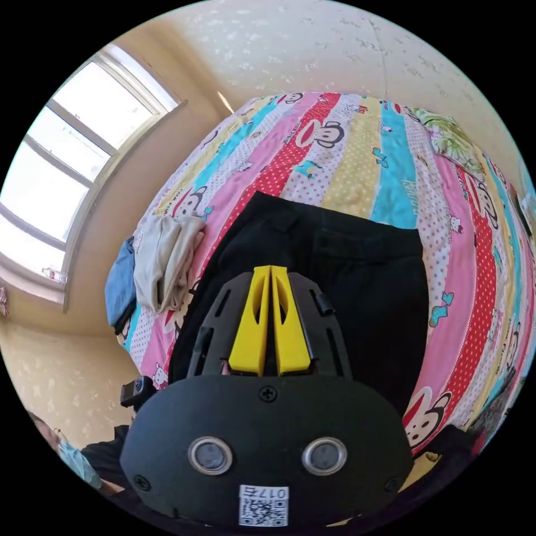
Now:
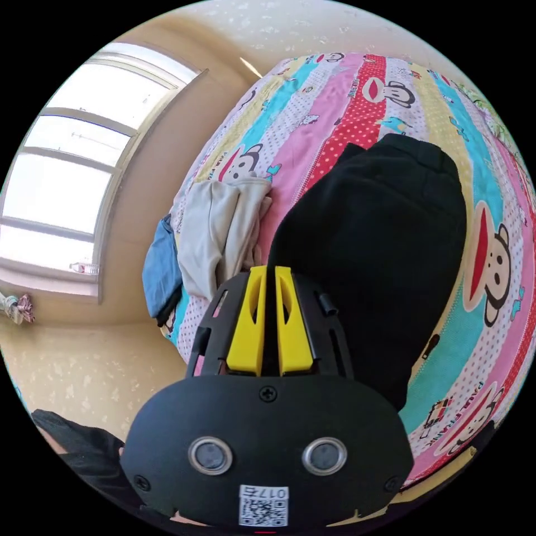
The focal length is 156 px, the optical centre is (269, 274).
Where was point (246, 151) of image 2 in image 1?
[195, 191]
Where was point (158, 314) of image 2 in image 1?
[115, 323]
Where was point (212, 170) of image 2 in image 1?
[169, 203]
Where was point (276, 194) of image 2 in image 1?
[207, 230]
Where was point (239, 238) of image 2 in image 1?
[175, 263]
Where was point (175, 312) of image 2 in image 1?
[129, 321]
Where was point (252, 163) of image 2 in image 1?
[197, 202]
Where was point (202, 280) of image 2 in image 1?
[148, 293]
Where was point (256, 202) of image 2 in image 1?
[190, 237]
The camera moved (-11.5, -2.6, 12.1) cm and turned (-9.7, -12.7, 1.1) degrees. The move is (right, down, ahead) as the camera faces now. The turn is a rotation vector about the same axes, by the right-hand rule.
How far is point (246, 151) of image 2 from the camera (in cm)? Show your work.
Match in image 1: (195, 191)
Lens distortion: too large to triangulate
Estimated depth ≈ 42.0 cm
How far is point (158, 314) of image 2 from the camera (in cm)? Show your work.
Match in image 1: (115, 323)
Lens distortion: too large to triangulate
Estimated depth ≈ 55.3 cm
